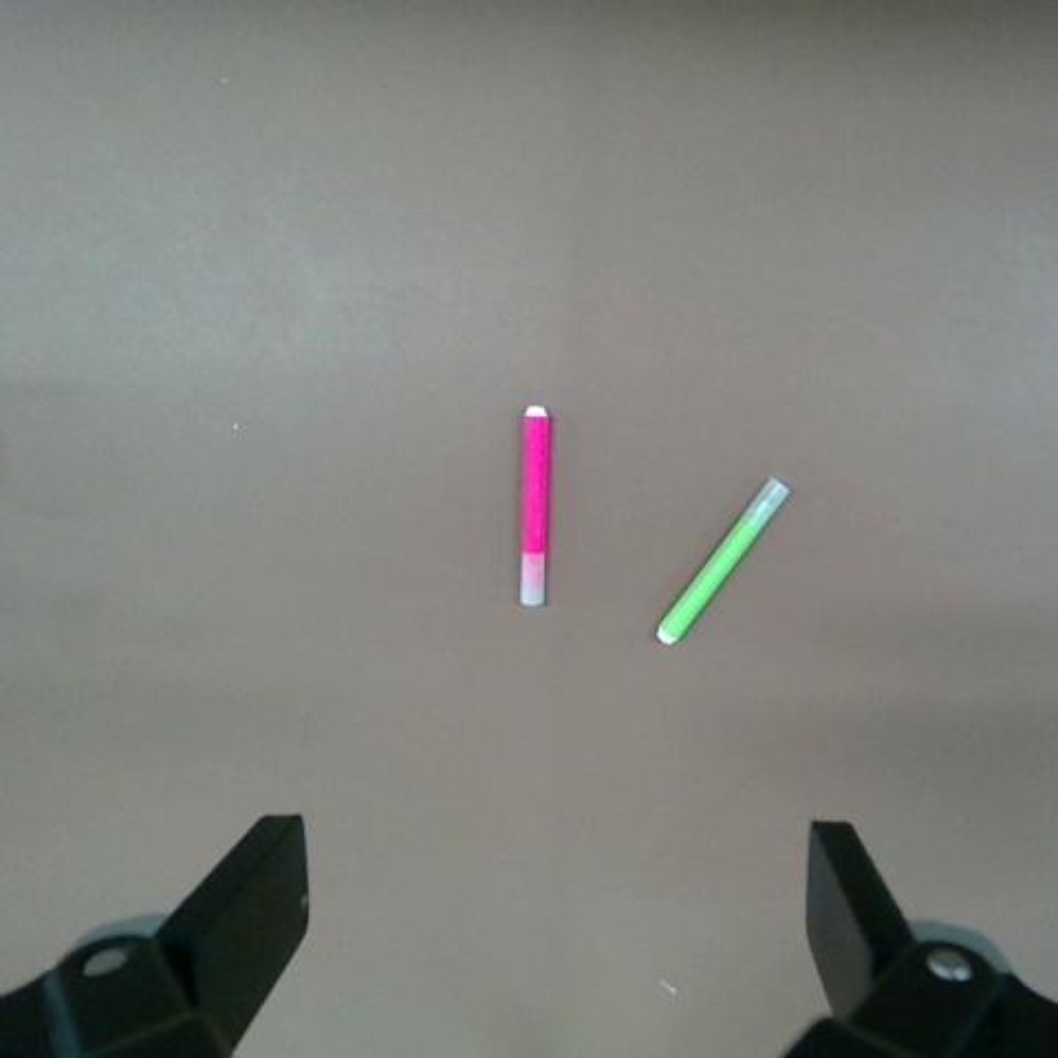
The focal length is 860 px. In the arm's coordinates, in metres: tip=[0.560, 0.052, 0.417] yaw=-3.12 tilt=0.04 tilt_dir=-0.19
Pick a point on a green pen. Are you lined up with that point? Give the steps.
Green pen: at (757, 516)
Spot straight below the gripper: (622, 552)
Offset right in the picture: about 0.092 m
Offset up in the picture: about 0.024 m
Picture right, in the arm's axes = (cos(yaw), sin(yaw)) = (cos(-3.12), sin(-3.12)) = (-1.000, -0.022)
Picture up, in the arm's axes = (-sin(yaw), cos(yaw)) = (0.022, -1.000)
Move = offset right * picture right + offset up * picture up = 0.092 * (-1.000, -0.022) + 0.024 * (0.022, -1.000) = (-0.091, -0.026) m
Goal = tip + move = (0.560, 0.052) + (-0.091, -0.026) = (0.469, 0.026) m
Distance to move = sqrt((-0.091)^2 + (-0.026)^2) = 0.095 m
Lined up (within 0.02 m)? 0.095 >= 0.02, so no
